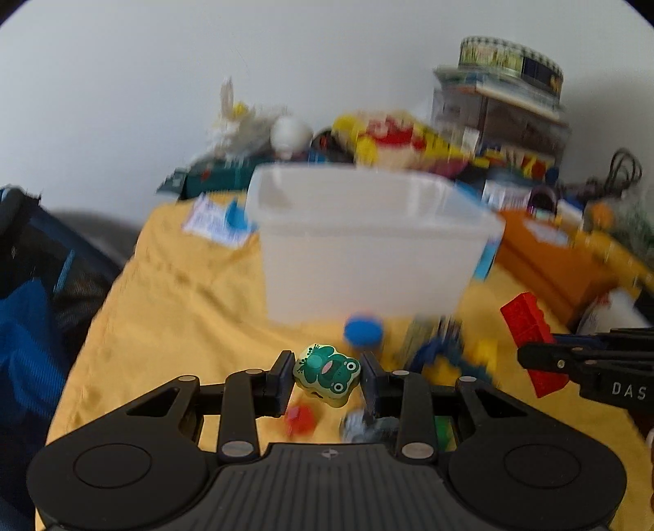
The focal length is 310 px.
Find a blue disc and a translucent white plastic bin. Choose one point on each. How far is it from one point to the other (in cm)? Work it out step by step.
Blue disc: pixel (363, 332), depth ≈ 29.2 cm
Translucent white plastic bin: pixel (367, 245), depth ≈ 28.2 cm
Difference in the image plane ≈ 8.3 cm
Depth difference = 29.2 - 28.2 = 1.0 cm
Total distance = √(difference in the image plane² + depth difference²) = √(8.3² + 1.0²) = 8.4 cm
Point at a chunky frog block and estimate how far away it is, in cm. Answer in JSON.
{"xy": [327, 373], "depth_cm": 14.0}
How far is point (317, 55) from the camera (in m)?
0.585
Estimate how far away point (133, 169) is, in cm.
66.2
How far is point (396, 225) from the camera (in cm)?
26.1
